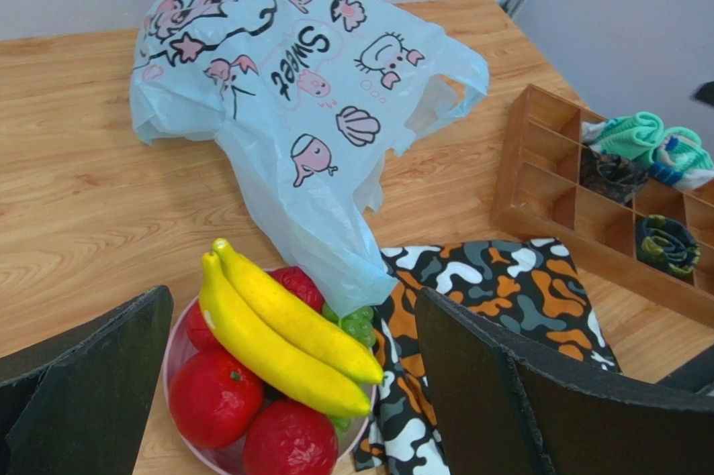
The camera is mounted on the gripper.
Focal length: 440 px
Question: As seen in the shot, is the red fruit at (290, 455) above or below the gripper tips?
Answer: below

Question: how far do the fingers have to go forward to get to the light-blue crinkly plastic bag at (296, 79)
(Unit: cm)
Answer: around 32.9 cm

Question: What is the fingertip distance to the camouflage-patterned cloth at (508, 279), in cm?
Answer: around 43.5 cm

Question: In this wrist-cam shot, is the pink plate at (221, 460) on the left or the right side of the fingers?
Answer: left

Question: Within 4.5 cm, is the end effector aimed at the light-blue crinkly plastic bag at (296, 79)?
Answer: no

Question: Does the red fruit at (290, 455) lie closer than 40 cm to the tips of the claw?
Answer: yes

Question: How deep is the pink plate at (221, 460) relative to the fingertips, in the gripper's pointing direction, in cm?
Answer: around 1.4 cm

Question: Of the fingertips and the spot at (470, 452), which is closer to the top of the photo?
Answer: the fingertips

